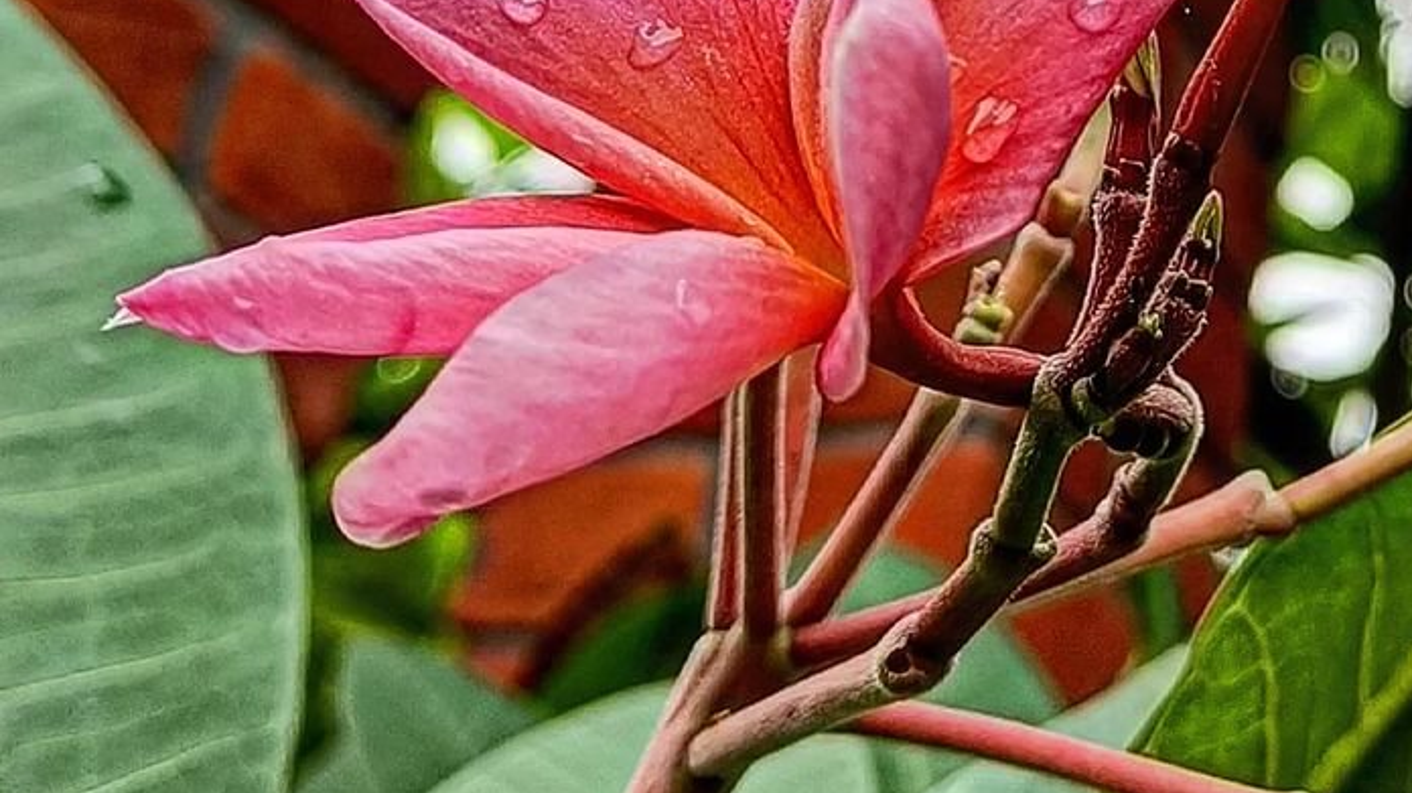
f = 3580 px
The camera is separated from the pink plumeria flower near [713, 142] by 32.9 cm.
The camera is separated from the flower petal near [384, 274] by 31.7 cm.
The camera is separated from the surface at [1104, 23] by 32.0 cm.
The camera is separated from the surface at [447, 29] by 32.8 cm.
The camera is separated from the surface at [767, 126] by 32.9 cm.
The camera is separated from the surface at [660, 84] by 32.8 cm.
